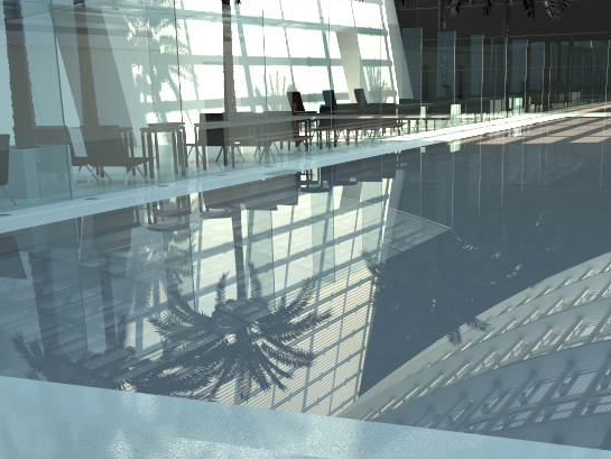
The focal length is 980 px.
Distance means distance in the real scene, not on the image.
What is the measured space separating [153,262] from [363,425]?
4.70 metres

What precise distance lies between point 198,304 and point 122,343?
1.09 meters

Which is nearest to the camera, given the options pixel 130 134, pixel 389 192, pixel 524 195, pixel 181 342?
pixel 181 342

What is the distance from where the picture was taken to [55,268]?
332 inches

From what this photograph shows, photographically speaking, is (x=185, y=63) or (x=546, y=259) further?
(x=185, y=63)

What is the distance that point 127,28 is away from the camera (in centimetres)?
1441

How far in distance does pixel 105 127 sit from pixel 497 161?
763cm

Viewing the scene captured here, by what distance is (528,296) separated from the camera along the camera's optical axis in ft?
22.3

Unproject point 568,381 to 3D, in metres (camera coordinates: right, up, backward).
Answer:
(1.32, -0.75, -4.81)

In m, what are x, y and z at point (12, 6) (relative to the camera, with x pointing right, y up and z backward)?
(-3.47, 2.59, -12.34)

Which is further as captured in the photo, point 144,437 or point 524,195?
point 524,195

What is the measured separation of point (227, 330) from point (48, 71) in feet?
25.6

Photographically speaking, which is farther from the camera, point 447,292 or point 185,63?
point 185,63

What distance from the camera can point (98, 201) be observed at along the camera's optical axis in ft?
43.2

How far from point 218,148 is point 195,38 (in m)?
1.77

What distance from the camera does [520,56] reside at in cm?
3506

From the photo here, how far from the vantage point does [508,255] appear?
27.7 feet

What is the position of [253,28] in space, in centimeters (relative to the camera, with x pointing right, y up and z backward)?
(-88, 339, -1774)

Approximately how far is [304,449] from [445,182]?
1114cm

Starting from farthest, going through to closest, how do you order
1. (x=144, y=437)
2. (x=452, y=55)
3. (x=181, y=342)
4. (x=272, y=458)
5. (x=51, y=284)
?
(x=452, y=55) > (x=51, y=284) > (x=181, y=342) > (x=144, y=437) > (x=272, y=458)

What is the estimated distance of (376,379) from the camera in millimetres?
4933

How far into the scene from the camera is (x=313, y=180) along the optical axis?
1563 cm

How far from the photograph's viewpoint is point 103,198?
13436mm
